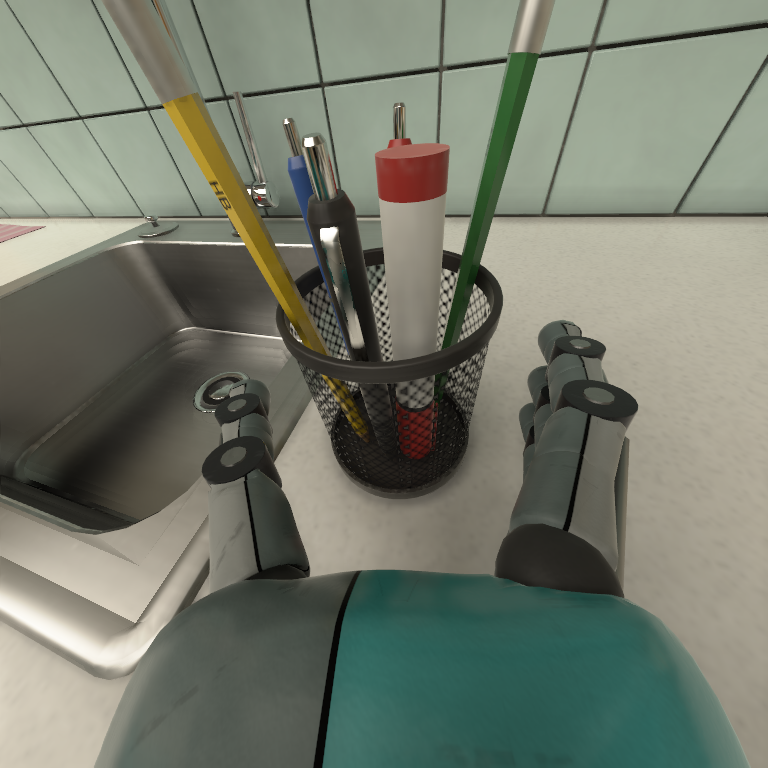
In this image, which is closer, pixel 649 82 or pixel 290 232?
pixel 649 82

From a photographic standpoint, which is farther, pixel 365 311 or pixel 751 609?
pixel 751 609

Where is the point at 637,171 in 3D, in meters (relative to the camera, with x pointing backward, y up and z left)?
(-0.332, 0.253, -0.302)

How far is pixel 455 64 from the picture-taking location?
1.021ft

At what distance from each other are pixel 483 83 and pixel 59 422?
0.749 meters

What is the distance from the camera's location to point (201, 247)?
1.483 ft

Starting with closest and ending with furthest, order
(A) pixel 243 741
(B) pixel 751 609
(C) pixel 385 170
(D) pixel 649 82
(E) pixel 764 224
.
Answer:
(A) pixel 243 741, (C) pixel 385 170, (B) pixel 751 609, (D) pixel 649 82, (E) pixel 764 224

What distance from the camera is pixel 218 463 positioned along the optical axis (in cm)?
8.1

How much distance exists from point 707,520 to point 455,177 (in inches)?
17.12

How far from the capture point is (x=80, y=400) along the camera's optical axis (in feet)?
1.503

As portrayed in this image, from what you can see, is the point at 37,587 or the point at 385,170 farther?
the point at 37,587

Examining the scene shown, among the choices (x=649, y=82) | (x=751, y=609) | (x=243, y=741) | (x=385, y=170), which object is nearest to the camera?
(x=243, y=741)

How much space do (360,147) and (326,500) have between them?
46.1cm

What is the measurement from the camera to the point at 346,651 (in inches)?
1.07

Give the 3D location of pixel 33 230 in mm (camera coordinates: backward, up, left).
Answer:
(-597, 329, 750)

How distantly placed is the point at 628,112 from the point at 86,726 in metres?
0.596

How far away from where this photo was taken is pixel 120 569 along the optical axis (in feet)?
0.442

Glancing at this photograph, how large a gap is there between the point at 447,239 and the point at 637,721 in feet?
1.372

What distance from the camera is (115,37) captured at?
0.377 metres

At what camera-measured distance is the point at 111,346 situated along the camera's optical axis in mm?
490

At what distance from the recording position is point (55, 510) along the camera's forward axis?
0.190 metres

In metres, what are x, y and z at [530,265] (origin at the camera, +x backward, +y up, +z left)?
(-0.305, 0.130, -0.160)

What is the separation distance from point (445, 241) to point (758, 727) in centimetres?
41.1
